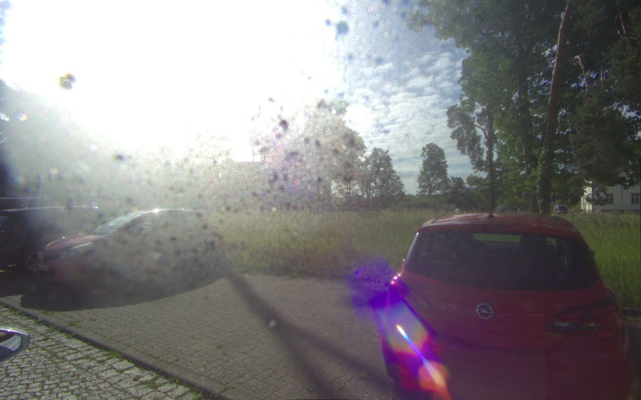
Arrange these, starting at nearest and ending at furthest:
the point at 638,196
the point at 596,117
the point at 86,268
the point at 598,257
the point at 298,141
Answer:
the point at 598,257 → the point at 86,268 → the point at 596,117 → the point at 298,141 → the point at 638,196

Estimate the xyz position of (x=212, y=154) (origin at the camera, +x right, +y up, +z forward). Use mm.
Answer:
(-24090, 10997, 72934)

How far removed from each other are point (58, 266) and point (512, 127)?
86.9ft

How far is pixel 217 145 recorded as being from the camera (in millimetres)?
71836

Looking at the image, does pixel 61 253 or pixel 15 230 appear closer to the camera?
pixel 61 253

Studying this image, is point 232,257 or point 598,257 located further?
point 232,257

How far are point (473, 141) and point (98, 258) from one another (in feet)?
147

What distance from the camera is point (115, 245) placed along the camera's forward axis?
6.63 meters

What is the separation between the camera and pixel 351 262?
764 cm

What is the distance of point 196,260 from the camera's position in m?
8.28

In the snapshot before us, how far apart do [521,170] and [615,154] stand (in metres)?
10.6

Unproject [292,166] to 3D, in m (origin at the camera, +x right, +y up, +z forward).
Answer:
(-6.09, 8.27, 70.78)

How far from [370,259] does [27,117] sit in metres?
45.5

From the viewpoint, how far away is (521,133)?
24.6 m

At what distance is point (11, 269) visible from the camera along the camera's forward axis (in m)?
8.35

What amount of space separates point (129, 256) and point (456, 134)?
4447 centimetres

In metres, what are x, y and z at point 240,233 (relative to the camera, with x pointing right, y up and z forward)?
(-2.67, -0.89, 10.94)

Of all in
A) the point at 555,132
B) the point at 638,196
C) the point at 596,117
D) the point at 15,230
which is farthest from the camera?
the point at 638,196

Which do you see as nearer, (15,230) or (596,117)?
(15,230)

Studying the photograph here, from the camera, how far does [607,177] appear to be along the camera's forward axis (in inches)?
626

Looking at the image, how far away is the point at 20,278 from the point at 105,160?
229ft

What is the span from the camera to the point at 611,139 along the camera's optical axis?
16989 millimetres

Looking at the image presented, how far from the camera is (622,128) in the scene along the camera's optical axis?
15.1 metres
